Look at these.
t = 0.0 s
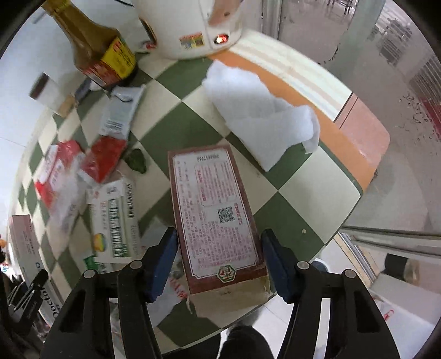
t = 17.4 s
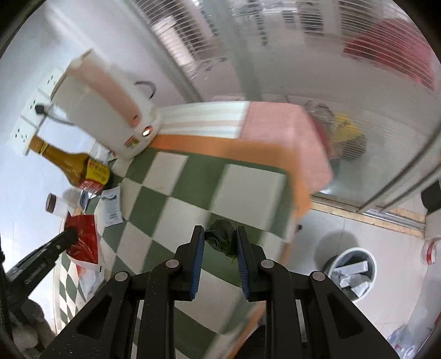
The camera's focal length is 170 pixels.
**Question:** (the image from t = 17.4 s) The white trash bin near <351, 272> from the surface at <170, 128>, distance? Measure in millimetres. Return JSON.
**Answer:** {"value_mm": 873}

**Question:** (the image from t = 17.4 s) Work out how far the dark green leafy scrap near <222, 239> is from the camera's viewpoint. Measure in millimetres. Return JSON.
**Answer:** {"value_mm": 121}

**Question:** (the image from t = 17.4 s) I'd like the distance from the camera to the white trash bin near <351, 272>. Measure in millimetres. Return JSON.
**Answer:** {"value_mm": 520}

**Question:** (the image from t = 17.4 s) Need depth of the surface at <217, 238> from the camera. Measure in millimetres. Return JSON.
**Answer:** {"value_mm": 123}

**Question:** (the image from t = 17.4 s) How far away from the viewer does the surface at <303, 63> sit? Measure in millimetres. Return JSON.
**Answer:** {"value_mm": 237}

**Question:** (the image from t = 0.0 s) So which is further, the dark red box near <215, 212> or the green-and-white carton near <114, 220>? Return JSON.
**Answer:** {"value": "green-and-white carton"}

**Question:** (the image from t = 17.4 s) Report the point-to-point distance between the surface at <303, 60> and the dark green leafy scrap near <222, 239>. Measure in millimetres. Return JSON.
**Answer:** {"value_mm": 344}

